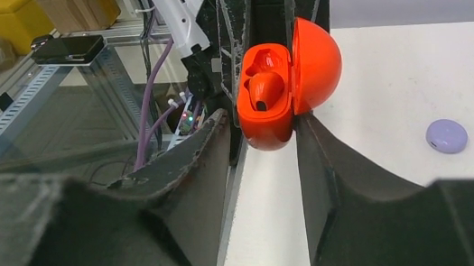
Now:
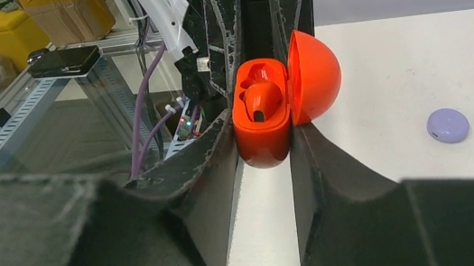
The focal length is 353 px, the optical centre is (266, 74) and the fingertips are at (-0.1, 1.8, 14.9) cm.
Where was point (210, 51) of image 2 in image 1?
[222, 54]
